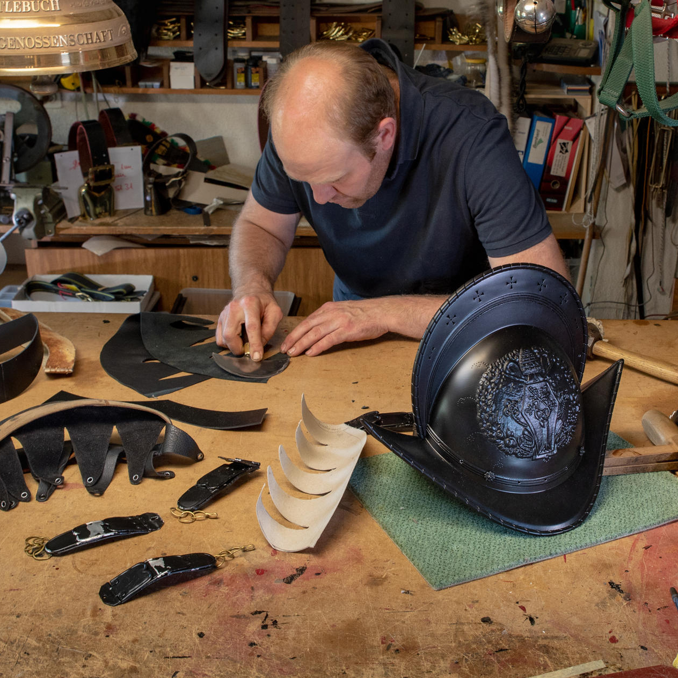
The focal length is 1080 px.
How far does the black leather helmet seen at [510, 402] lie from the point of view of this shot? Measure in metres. approx. 1.28 m
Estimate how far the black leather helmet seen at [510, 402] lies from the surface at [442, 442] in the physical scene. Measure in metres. approx. 0.10 m
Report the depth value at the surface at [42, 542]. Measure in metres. approx. 1.22 m
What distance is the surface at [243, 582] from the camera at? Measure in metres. approx. 1.17 m
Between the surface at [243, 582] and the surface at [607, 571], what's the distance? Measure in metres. approx. 0.40 m
